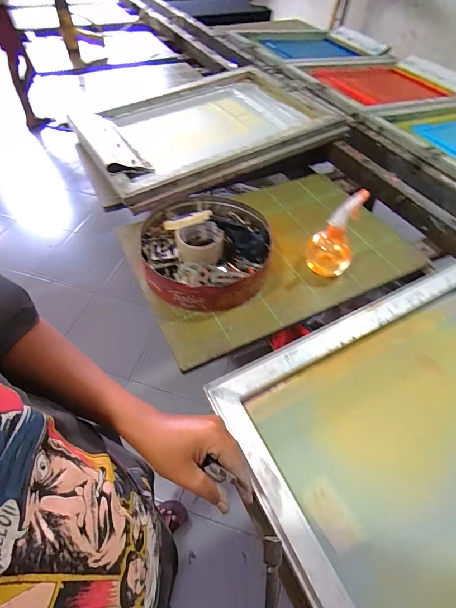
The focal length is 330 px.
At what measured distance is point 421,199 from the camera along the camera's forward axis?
2.598ft

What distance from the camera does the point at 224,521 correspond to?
3.859 ft

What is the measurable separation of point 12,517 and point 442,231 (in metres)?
0.896

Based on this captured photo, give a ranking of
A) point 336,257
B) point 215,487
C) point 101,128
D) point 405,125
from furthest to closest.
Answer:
point 405,125 → point 101,128 → point 336,257 → point 215,487

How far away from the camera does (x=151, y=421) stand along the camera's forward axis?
1.188ft

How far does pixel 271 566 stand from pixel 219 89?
3.962 feet

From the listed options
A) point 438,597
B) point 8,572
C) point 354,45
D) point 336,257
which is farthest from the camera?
point 354,45

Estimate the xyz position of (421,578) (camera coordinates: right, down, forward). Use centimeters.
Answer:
(22.5, 31.9, 38.7)

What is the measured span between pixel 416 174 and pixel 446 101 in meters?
0.523

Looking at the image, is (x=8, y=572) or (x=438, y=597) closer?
(x=8, y=572)

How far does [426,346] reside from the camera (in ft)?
1.790

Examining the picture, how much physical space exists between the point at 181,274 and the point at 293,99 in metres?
0.792

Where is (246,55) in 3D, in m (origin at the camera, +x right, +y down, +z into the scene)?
(0.077, -1.060, 1.416)

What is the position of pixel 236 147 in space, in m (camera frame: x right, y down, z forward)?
(0.021, -0.409, 0.870)

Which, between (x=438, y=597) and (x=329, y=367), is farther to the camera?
(x=329, y=367)

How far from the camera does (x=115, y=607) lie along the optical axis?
263mm

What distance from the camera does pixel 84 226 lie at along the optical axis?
2453 millimetres

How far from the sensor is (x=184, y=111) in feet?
3.294

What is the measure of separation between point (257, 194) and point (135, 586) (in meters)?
0.798

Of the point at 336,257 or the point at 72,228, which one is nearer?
the point at 336,257

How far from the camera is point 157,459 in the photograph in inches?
13.53

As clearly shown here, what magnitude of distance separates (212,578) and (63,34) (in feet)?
7.307

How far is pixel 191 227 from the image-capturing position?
2.180ft
